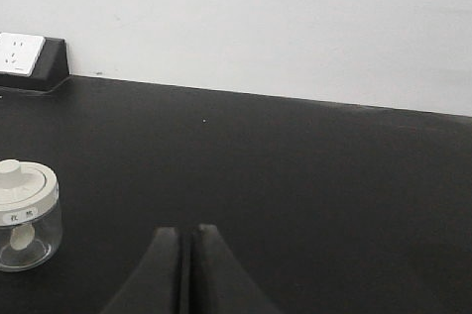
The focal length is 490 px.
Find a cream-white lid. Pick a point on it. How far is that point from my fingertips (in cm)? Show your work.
Where the fingertips would meet: at (185, 261), depth ≈ 12.0 cm
Cream-white lid: at (14, 191), depth ≈ 43.8 cm
Forward = object depth − fingertip depth = 43.8 − 12.0 = 31.8 cm
Right of the fingertips ≈ -15.4 cm
Down from the fingertips ≈ 1.6 cm
Straight-line distance = √(forward² + right² + down²) = √(31.8² + (-15.4)² + 1.6²) = 35.4 cm
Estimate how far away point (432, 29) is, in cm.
76.4
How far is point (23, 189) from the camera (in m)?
0.44
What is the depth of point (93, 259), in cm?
48.9
